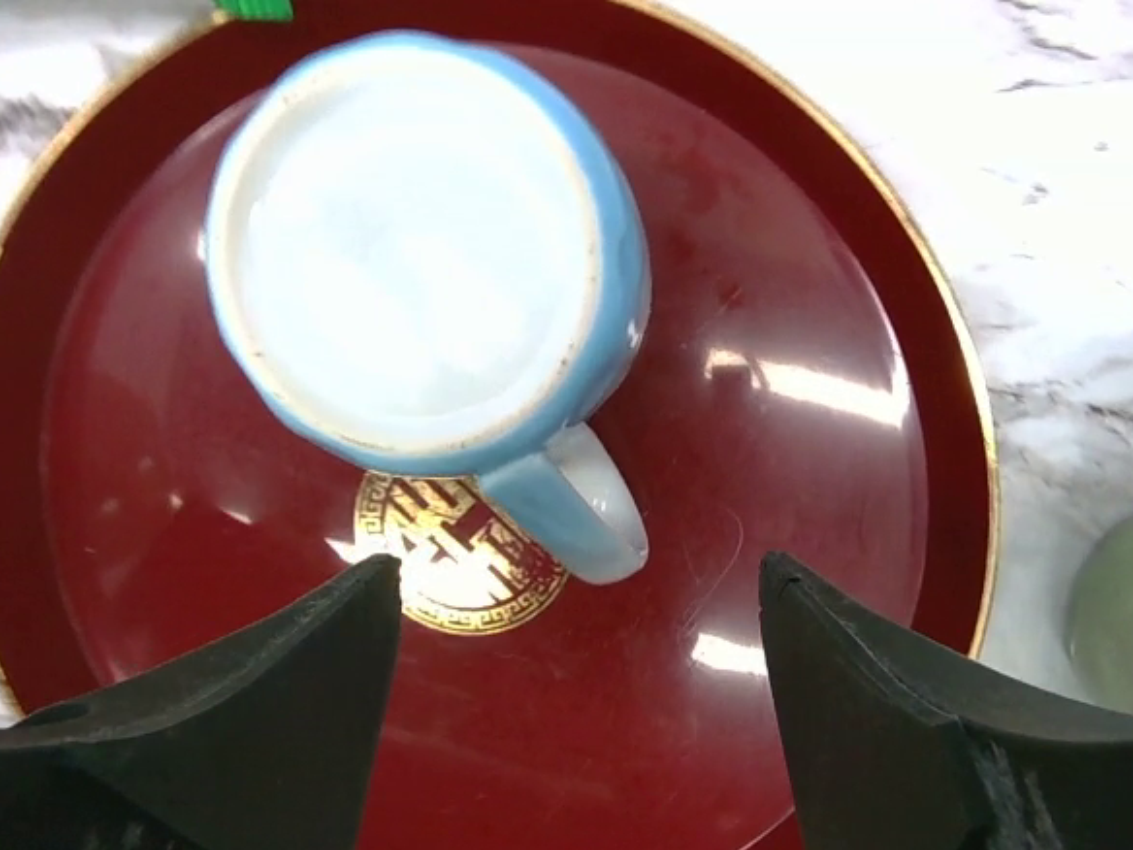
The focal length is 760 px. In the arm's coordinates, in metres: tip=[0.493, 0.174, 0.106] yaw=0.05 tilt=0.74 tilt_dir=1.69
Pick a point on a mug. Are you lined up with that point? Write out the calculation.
Mug: pixel (423, 241)
Spot straight below the gripper: (587, 544)
Offset right in the image ≈ -0.026 m
Offset up in the image ≈ 0.061 m
Image right, in the arm's axes = (cos(yaw), sin(yaw)) = (cos(0.05), sin(0.05)) = (0.999, 0.050)
Image up, in the arm's axes = (-sin(yaw), cos(yaw)) = (-0.050, 0.999)
Move = offset right · image right + offset up · image up = -0.026 · (0.999, 0.050) + 0.061 · (-0.050, 0.999) = (-0.029, 0.060) m
New position = tip + move = (0.493, 0.174) + (-0.029, 0.060) = (0.464, 0.234) m
Length of the move = √((-0.029)² + 0.060²) = 0.067 m
Lined up (within 0.02 m)? 0.067 ≥ 0.02, so no
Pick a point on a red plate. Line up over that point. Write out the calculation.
Red plate: pixel (579, 771)
Spot straight below the gripper: (587, 544)
Offset right in the image ≈ -0.011 m
Offset up in the image ≈ -0.092 m
Image right, in the arm's axes = (cos(yaw), sin(yaw)) = (cos(0.05), sin(0.05)) = (0.999, 0.050)
Image up, in the arm's axes = (-sin(yaw), cos(yaw)) = (-0.050, 0.999)
Move = offset right · image right + offset up · image up = -0.011 · (0.999, 0.050) + (-0.092) · (-0.050, 0.999) = (-0.006, -0.092) m
New position = tip + move = (0.493, 0.174) + (-0.006, -0.092) = (0.487, 0.082) m
Length of the move = √((-0.006)² + (-0.092)²) = 0.092 m
Lined up already (within 0.02 m)? 0.092 ≥ 0.02, so no
